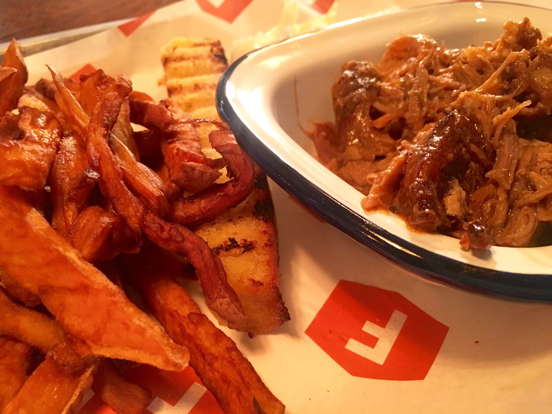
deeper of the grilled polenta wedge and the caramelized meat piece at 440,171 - the grilled polenta wedge
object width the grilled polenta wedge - 3 cm
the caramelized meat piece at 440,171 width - 2 cm
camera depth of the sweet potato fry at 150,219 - 18 cm
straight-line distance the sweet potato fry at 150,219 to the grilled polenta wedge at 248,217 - 4 cm
